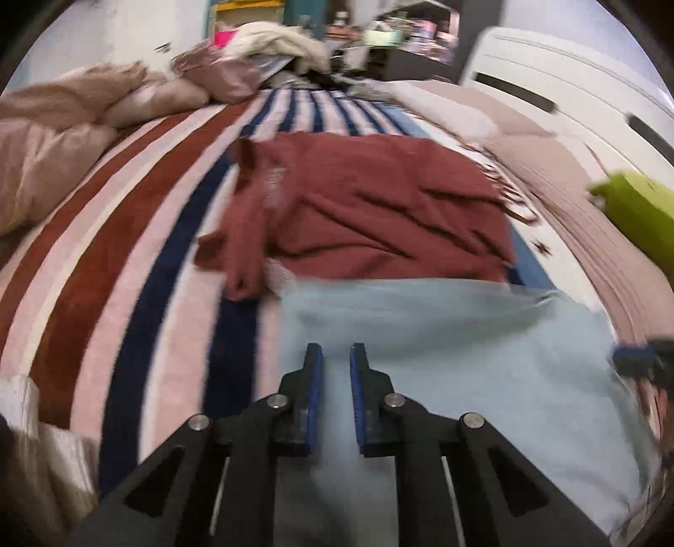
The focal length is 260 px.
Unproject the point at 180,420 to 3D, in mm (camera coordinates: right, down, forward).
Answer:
(-86, 76, 111)

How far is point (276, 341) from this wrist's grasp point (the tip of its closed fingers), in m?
0.044

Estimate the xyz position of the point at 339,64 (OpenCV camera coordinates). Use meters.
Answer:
(0.033, -1.665, 1.421)

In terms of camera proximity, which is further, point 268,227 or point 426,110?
point 426,110

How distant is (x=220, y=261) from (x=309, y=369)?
125 millimetres

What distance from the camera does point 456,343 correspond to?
0.155 metres

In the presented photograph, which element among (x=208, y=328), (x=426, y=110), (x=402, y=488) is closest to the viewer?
(x=402, y=488)

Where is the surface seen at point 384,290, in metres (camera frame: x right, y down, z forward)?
(0.033, 0.004, 0.170)

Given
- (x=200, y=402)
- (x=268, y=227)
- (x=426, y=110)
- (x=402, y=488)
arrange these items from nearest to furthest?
(x=402, y=488), (x=200, y=402), (x=268, y=227), (x=426, y=110)

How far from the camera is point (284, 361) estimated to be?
14.7 centimetres

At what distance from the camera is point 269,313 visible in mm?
168

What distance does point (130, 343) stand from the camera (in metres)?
0.132

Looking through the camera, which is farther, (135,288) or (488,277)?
(488,277)

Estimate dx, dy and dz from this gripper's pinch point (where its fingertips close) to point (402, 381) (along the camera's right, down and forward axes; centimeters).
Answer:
(3.9, 2.1, 0.8)

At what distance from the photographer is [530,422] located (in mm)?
118

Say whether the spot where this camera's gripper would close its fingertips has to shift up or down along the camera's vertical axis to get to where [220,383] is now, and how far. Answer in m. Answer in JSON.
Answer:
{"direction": "down", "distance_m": 0.023}

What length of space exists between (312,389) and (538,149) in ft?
2.291

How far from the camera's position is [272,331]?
0.160 meters

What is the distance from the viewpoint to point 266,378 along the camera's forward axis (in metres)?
0.139

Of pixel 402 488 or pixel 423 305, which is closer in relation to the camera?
pixel 402 488

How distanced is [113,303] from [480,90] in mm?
1425

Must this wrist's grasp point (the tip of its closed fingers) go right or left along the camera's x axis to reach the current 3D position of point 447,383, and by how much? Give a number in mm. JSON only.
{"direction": "right", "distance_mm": 68}

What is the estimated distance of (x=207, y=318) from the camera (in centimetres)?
15.9

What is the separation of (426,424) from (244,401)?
0.102 metres

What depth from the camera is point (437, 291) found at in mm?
174

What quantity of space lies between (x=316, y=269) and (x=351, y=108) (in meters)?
0.710
